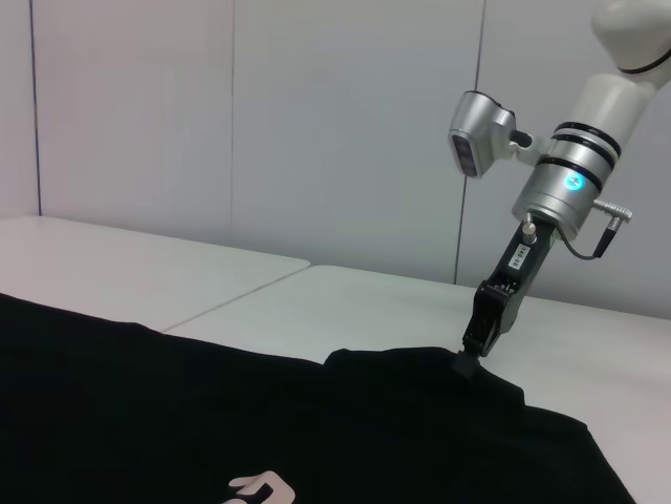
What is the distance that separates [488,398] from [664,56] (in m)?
0.312

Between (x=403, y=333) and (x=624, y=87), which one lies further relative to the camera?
(x=403, y=333)

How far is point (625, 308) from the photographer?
0.818m

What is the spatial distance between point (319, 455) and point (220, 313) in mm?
306

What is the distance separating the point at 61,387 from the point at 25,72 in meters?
0.757

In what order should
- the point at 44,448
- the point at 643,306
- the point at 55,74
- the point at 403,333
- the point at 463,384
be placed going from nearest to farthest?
the point at 44,448 → the point at 463,384 → the point at 403,333 → the point at 643,306 → the point at 55,74

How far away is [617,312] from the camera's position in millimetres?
777

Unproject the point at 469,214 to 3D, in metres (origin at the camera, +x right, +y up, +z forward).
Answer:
(0.192, 0.056, 0.871)

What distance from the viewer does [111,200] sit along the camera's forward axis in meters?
1.080

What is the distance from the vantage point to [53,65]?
106.3cm

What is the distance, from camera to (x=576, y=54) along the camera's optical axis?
789 mm

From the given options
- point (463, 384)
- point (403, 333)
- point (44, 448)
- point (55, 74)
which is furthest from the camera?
point (55, 74)

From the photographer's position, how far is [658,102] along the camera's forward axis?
2.503 ft

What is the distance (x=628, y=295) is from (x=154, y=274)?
60.4 centimetres

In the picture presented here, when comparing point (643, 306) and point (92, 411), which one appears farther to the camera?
point (643, 306)

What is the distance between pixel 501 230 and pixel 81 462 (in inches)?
24.46

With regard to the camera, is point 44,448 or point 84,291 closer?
point 44,448

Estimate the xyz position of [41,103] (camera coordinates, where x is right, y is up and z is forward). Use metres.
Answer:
(-0.483, 0.257, 1.087)

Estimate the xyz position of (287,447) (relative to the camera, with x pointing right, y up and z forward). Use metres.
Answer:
(-0.027, -0.127, 0.426)

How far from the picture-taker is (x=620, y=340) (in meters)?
0.678

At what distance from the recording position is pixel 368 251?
0.934m

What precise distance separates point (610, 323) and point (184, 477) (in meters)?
0.535

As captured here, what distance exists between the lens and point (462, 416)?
481 millimetres
